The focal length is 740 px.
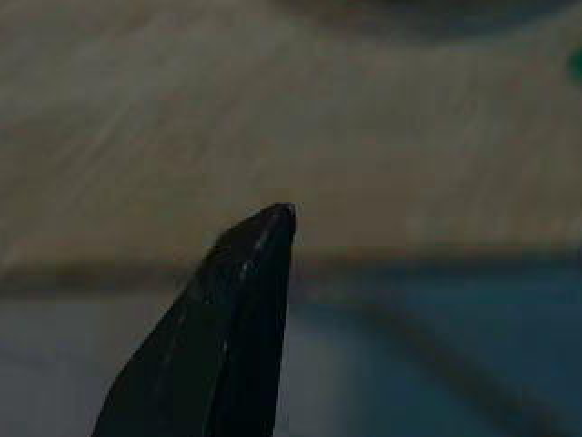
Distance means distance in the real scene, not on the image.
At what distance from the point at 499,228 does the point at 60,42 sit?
19.0 centimetres

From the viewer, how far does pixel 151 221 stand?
0.701 ft

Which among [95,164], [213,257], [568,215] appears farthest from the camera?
[95,164]

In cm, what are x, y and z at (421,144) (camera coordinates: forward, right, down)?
(20.8, 3.7, -2.1)

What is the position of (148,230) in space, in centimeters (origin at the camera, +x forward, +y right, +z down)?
(21.1, -3.8, 0.3)

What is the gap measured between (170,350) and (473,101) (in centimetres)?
16.0

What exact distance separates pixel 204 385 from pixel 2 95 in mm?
227

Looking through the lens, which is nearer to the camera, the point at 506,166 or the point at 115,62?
the point at 506,166

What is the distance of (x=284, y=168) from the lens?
21.5 cm

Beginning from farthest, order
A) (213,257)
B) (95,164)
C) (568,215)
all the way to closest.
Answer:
(95,164) → (568,215) → (213,257)

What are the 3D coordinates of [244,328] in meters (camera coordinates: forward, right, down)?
(0.082, -0.005, 0.012)

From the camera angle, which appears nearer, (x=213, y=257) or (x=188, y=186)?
(x=213, y=257)

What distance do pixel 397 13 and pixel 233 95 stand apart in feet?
0.218

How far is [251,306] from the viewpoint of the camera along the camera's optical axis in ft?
0.278

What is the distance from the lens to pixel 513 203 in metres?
0.185

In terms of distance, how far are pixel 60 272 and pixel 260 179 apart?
0.059m

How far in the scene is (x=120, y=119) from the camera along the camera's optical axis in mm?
249

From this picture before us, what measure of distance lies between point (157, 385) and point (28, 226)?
15.9 cm

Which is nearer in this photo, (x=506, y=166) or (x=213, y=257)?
(x=213, y=257)

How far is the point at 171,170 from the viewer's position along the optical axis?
0.226 m

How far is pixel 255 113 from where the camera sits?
237 mm

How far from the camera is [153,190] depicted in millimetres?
222

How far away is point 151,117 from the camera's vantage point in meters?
0.247
